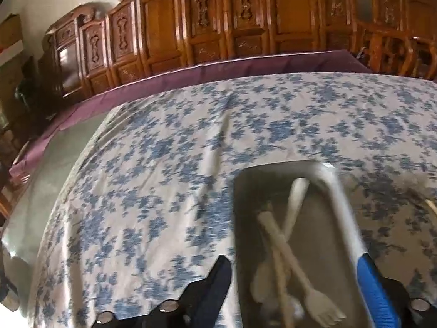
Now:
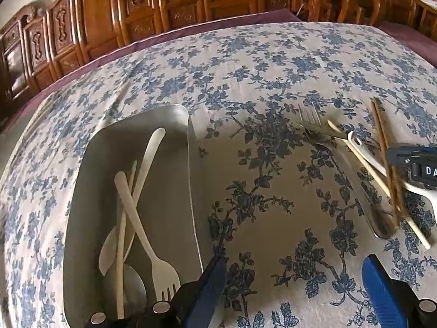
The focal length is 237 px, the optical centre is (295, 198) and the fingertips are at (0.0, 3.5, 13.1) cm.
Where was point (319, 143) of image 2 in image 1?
[417, 203]
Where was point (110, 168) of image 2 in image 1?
[247, 205]
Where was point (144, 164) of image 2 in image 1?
[291, 208]
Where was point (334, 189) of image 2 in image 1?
[429, 239]
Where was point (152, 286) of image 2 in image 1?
[308, 312]
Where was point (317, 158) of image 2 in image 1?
[417, 215]
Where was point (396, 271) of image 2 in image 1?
out of view
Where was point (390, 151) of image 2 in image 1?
out of view
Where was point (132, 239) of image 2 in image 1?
[289, 272]
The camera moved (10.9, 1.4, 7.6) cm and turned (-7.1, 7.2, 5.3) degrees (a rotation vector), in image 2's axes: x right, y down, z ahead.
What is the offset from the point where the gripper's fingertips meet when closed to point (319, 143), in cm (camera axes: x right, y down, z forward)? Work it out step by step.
Same point in image 1: (417, 203)
Lens distortion: too large to triangulate
Depth by eye ≈ 25.9 cm
Right of the camera ≈ 2.8 cm
Down from the camera ≈ -6.1 cm
Offset = (right, down, depth) - fingertips = (2.8, -6.1, 25.9) - (0.0, 3.5, 13.1) = (2.8, -9.6, 12.8) cm
Is that point where the fingertips would close? no
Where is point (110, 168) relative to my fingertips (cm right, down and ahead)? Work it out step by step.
Same point in image 1: (247, 205)
Lens distortion: too large to triangulate
Depth by eye ≈ 20.4 cm
Right of the camera ≈ -20.6 cm
Down from the camera ≈ -3.4 cm
Offset = (right, down, depth) - fingertips = (-20.6, -3.4, 20.4) - (0.0, 3.5, 13.1) = (-20.6, -6.9, 7.3) cm
Is that point where the fingertips would close? no
